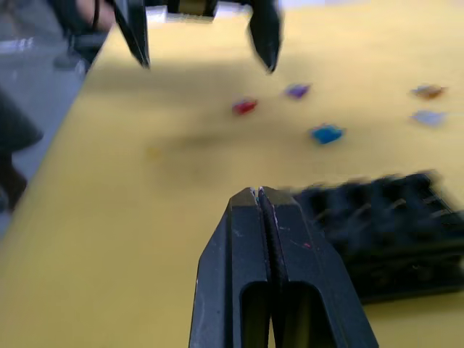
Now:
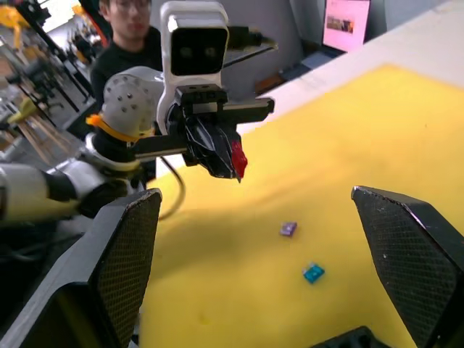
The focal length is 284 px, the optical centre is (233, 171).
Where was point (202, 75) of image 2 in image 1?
out of view
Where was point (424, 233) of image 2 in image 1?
on the gripper
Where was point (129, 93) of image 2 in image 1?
out of view
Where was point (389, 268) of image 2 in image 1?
on the gripper
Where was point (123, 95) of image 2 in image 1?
out of view
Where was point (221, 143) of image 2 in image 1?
moved
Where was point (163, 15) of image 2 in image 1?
out of view
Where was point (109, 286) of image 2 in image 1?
on the gripper
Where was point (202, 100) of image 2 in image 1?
out of view
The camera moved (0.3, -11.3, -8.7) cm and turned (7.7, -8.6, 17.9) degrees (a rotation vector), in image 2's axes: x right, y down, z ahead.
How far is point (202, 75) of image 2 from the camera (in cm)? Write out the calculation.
Same point in image 1: out of view, so can't triangulate
Depth ≈ 23.6 cm
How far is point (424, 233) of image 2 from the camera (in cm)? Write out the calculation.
Same point in image 1: it moves with the camera, so can't triangulate
Depth ≈ 6.7 cm
